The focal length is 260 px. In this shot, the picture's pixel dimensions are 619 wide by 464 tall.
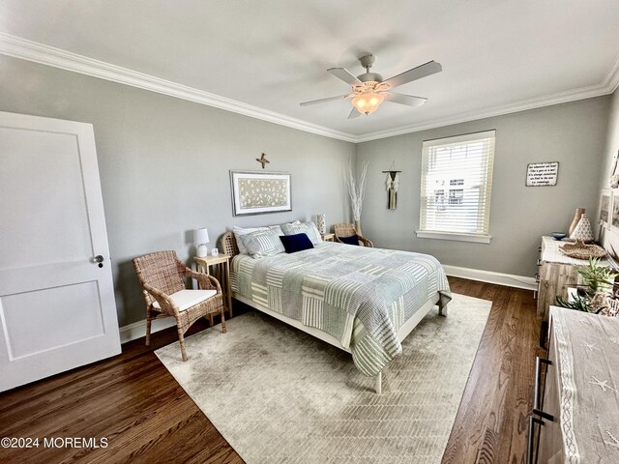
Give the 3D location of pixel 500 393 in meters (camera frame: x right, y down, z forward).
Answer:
(1.41, 1.19, 1.88)

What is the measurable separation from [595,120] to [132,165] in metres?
5.37

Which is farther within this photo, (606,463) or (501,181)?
(501,181)

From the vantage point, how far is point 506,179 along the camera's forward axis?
3758 millimetres

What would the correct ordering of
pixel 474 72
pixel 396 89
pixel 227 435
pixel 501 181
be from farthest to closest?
pixel 501 181 > pixel 396 89 > pixel 474 72 > pixel 227 435

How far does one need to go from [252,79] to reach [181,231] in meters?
1.89

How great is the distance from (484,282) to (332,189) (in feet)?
9.95

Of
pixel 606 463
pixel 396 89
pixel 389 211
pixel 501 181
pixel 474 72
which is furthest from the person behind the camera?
pixel 389 211

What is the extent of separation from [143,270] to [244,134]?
214 centimetres

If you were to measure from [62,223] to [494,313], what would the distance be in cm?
454

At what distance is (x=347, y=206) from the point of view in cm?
544

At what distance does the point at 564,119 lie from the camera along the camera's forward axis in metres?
3.28

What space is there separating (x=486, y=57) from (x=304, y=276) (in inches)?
103

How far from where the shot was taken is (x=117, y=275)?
262cm

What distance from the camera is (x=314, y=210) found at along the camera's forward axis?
4746mm

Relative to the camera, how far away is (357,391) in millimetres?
1939

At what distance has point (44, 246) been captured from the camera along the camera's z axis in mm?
2094

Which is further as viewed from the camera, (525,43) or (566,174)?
(566,174)

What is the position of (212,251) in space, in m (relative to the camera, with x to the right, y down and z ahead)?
(-1.22, 0.25, 3.21)

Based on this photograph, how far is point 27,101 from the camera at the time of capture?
212cm

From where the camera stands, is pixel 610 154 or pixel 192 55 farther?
pixel 610 154

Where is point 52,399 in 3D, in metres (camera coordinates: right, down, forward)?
(-1.94, 1.27, 1.93)

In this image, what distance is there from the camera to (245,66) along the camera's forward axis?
96.0 inches
